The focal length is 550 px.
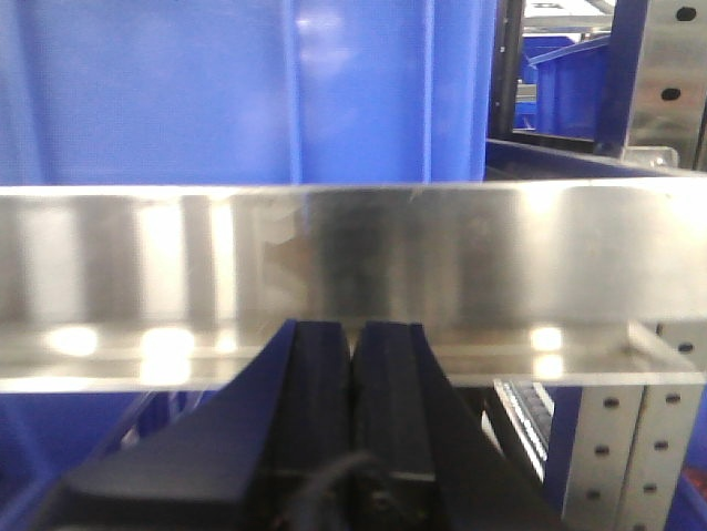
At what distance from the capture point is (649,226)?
0.243 metres

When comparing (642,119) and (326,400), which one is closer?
(326,400)

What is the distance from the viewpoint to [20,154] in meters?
0.254

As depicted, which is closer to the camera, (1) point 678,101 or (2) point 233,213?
(2) point 233,213

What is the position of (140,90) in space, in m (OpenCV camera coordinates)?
(-0.094, -0.077, 0.237)

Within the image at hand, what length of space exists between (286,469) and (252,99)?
188 mm

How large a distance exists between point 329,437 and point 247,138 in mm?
182

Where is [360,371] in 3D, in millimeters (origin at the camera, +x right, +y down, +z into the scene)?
(1, 19, 98)

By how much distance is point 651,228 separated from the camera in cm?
24.3

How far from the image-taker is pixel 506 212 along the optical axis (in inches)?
9.30

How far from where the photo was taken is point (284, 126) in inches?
9.26

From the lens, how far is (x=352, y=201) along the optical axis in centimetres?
23.4

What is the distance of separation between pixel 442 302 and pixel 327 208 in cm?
6.8

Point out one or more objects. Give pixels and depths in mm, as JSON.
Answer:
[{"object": "polished crossbeam", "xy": [331, 266], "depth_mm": 245}]

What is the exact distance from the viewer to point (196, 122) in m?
0.236

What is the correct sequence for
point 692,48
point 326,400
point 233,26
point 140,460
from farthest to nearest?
1. point 692,48
2. point 233,26
3. point 326,400
4. point 140,460

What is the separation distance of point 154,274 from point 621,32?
0.315 metres

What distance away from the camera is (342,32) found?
0.733 ft
